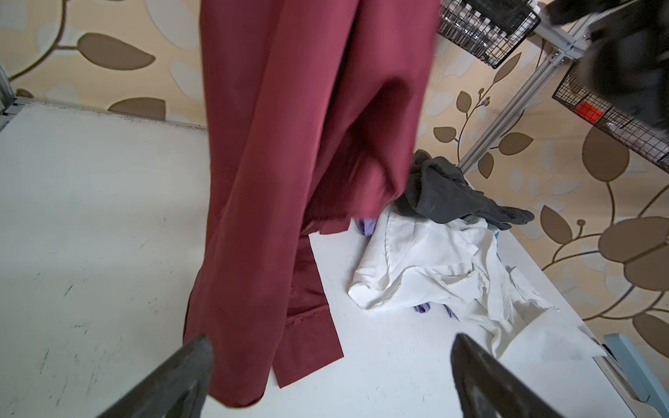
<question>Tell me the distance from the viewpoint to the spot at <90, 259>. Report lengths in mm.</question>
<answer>Roughly 288 millimeters.</answer>
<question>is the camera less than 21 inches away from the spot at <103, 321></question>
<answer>Yes.</answer>
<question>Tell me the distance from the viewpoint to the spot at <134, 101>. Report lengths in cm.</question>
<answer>Roughly 47 centimeters.</answer>
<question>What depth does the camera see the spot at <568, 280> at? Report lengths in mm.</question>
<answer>Roughly 639 millimeters.</answer>
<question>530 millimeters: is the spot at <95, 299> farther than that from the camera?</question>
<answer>No.</answer>
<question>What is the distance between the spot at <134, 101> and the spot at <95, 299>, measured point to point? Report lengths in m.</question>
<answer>Roughly 0.37 meters.</answer>
